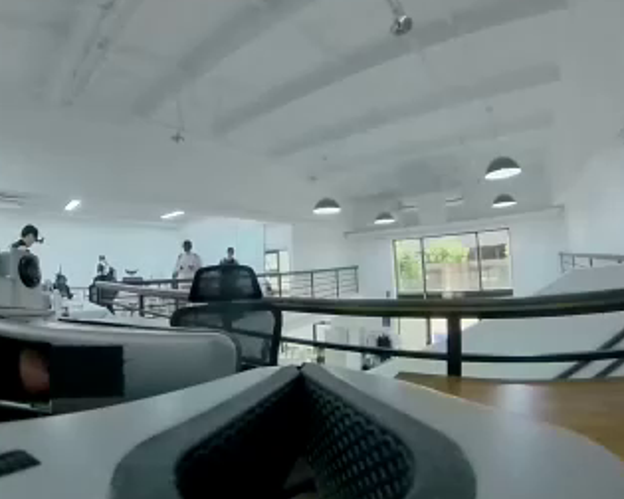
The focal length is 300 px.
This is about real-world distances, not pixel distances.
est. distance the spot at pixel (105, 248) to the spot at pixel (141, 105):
9 feet.
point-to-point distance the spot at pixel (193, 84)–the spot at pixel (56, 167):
9 feet.
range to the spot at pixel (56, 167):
13 feet.
